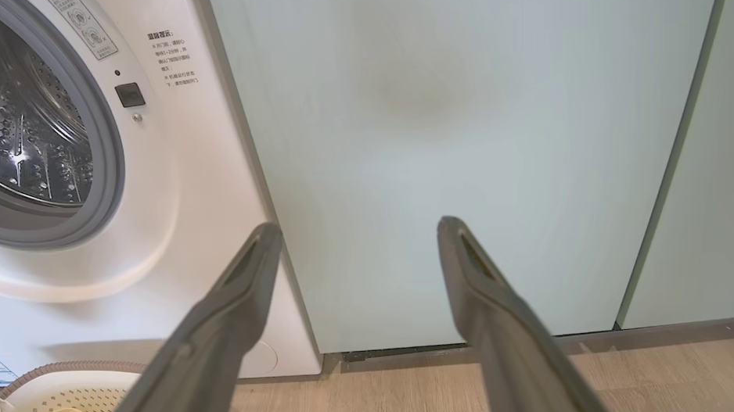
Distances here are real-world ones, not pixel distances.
Measured point to point, point [203, 56] and point [86, 115] are 152mm apart.
Weighing point [203, 56] against point [341, 277] for camera distance, the nearer is point [203, 56].
The picture puts point [108, 162] at a depth of 401mm.
Point [729, 116] lies at a distance from point [108, 162] of about 633mm.
